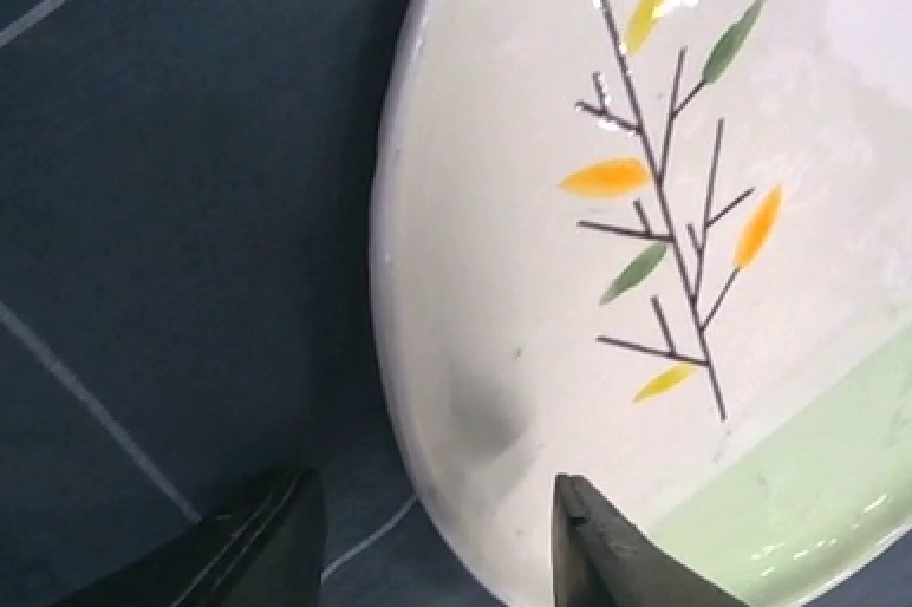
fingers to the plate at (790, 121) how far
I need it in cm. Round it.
9 centimeters
